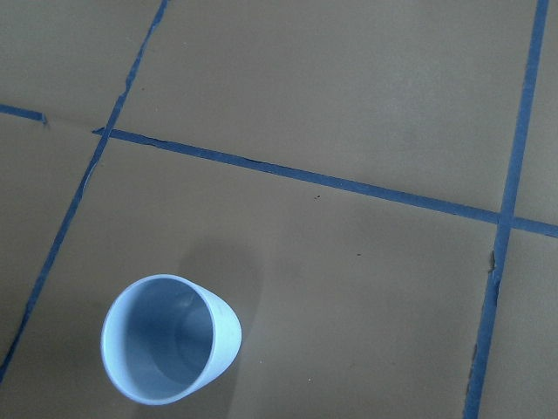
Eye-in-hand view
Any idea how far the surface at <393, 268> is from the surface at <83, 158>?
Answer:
Straight line: 13.2 inches.
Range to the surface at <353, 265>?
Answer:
Approximately 13.7 inches.
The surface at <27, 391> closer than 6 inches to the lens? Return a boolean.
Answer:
False
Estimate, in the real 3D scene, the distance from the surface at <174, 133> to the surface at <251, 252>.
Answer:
Somewhere around 6.0 inches.
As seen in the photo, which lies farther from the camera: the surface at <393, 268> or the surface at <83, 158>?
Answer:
The surface at <83, 158> is further away.
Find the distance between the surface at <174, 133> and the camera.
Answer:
The depth is 16.5 inches.
